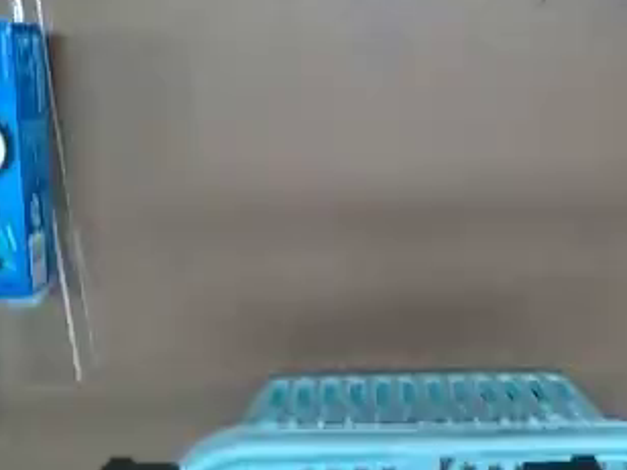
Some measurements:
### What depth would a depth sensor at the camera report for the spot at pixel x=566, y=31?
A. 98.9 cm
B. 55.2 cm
B

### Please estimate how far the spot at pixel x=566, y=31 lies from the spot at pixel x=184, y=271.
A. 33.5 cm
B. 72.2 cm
A

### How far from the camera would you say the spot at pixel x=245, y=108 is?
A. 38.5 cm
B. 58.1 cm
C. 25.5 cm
B

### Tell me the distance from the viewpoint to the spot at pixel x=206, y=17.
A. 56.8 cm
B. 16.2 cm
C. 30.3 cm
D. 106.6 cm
A

